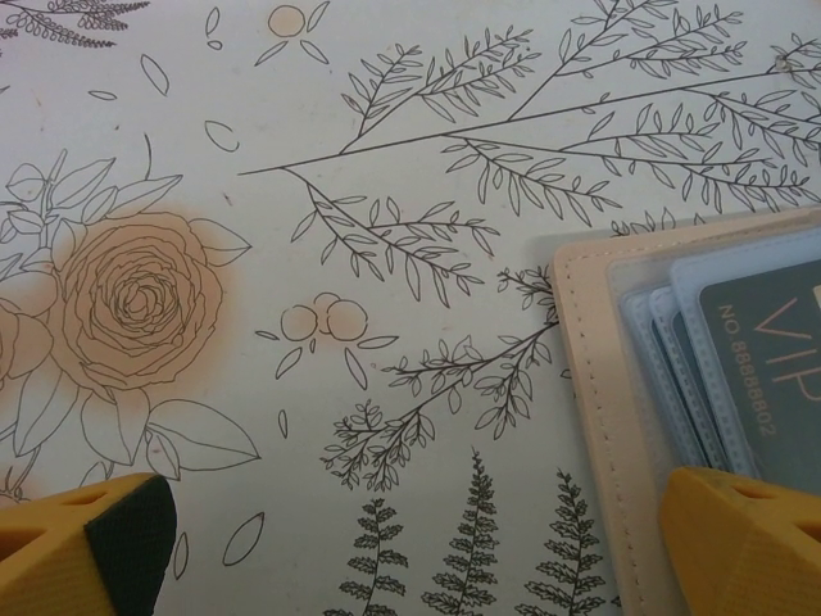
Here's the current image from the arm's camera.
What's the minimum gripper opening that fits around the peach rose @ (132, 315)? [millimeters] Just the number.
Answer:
39
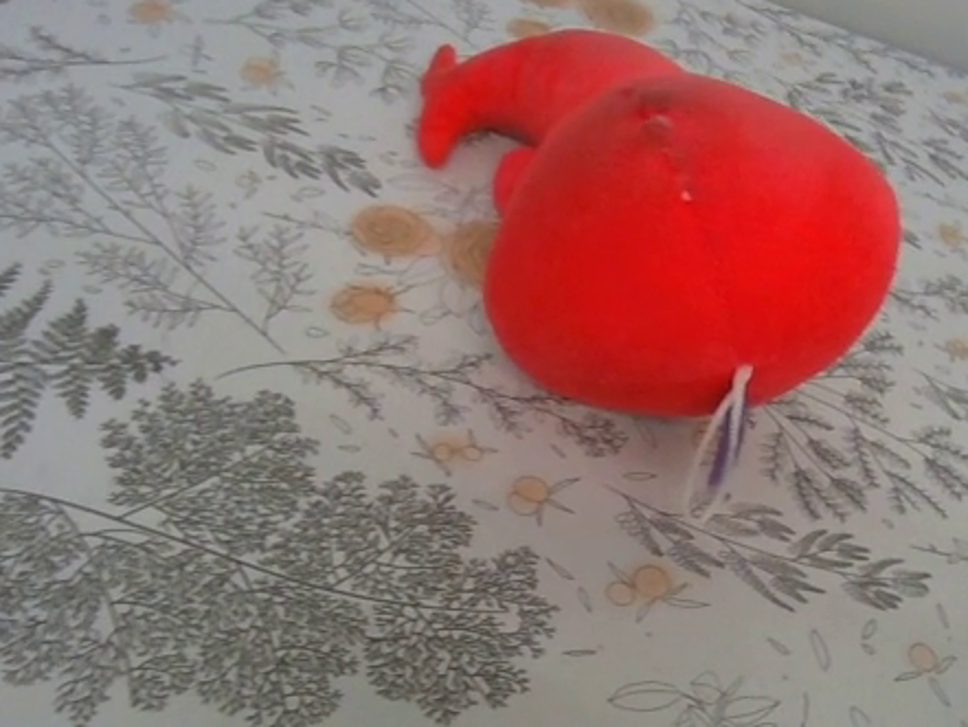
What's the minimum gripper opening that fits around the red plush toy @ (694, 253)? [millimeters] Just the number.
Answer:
101
